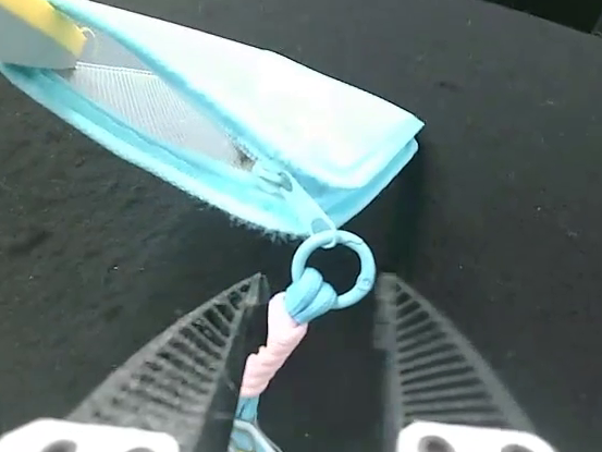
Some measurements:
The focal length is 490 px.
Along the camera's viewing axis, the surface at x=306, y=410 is 21.6cm out.
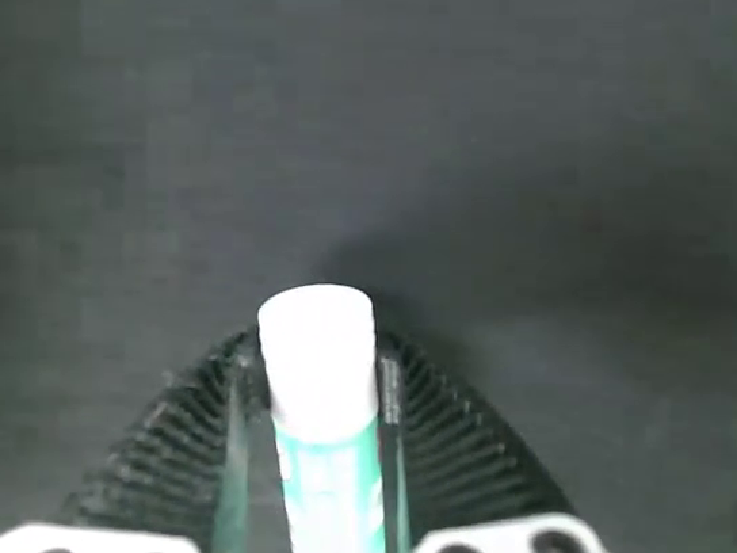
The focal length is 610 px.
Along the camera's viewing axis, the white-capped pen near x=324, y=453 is 12.2cm out.
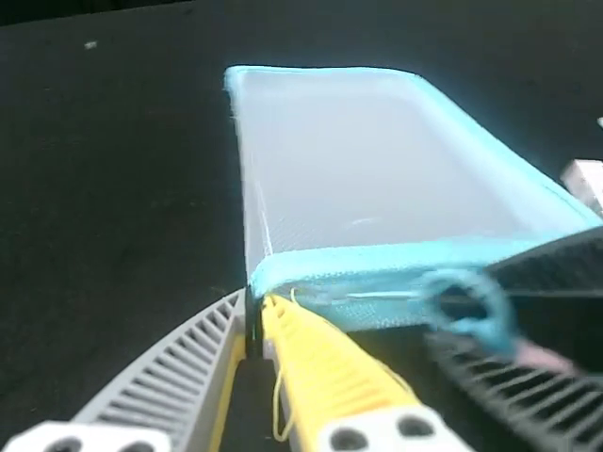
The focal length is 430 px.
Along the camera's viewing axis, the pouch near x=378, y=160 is 26.2cm out.
